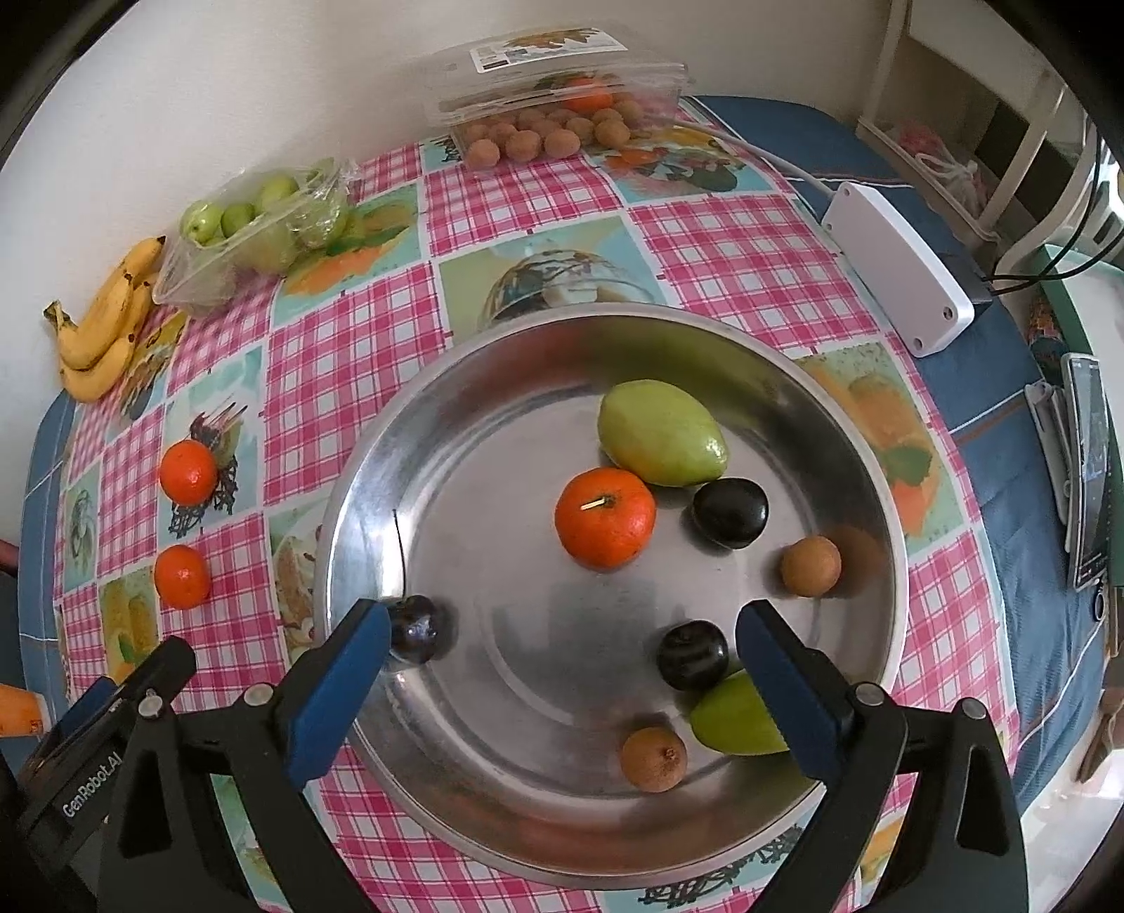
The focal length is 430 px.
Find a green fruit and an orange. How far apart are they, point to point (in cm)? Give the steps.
Green fruit: pixel (657, 432), depth ≈ 15.2 cm
Orange: pixel (603, 511), depth ≈ 14.7 cm
Gap in the image plane ≈ 3.4 cm
Depth gap = 15.2 − 14.7 = 0.5 cm
Distance = √(gap in the image plane² + depth gap²) = √(3.4² + 0.5²) = 3.4 cm
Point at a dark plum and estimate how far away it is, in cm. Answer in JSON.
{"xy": [693, 657], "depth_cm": 13.8}
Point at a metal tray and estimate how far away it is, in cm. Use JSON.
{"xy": [493, 743], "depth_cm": 15.3}
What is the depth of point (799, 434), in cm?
16.1
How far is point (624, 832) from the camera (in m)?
0.126
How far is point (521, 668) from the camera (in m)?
0.162
